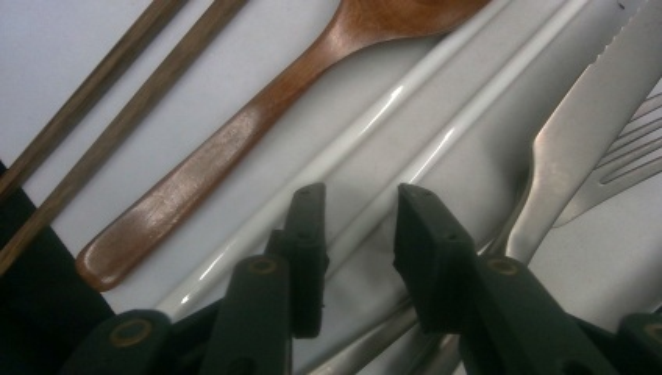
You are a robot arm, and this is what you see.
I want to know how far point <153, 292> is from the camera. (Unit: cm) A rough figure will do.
12 centimetres.
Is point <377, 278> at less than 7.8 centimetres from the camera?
No.
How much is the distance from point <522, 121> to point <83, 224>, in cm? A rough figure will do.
15 centimetres.
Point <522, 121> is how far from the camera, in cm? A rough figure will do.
11 centimetres.
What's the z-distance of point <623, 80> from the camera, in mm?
95 millimetres.
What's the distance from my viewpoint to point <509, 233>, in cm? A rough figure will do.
10 centimetres.
